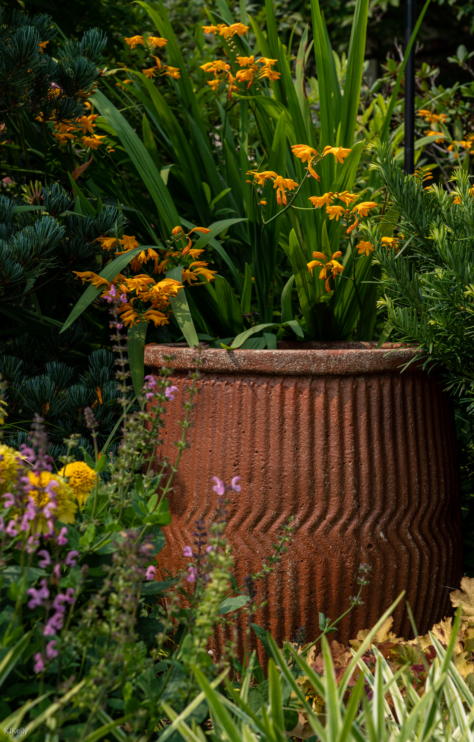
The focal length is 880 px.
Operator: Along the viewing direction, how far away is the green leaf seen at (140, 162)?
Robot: Approx. 5.0 ft.
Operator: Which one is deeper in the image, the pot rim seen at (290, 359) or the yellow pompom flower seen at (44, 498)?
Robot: The pot rim.
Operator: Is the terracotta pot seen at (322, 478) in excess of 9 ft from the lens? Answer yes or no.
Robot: No.
